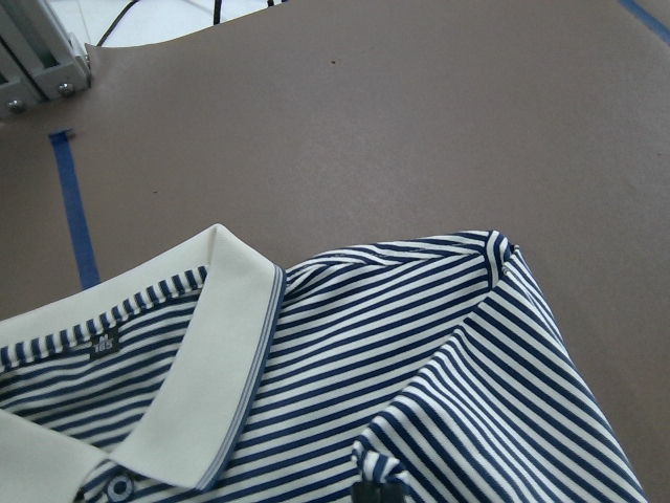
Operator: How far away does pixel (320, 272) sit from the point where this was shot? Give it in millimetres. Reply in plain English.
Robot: The estimated depth of pixel (320, 272) from the camera is 246 millimetres.
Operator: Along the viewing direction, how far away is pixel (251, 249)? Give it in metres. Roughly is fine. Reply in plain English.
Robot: The distance between the lens and pixel (251, 249) is 0.25 metres.
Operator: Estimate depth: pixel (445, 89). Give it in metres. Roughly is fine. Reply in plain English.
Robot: From the lens, pixel (445, 89) is about 0.32 metres away.
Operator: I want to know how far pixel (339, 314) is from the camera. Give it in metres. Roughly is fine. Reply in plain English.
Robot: From the lens, pixel (339, 314) is about 0.24 metres away.
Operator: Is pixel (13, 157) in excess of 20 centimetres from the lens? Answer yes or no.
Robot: Yes.
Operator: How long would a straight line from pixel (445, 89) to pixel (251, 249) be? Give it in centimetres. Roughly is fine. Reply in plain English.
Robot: The direct distance between pixel (445, 89) and pixel (251, 249) works out to 17 centimetres.
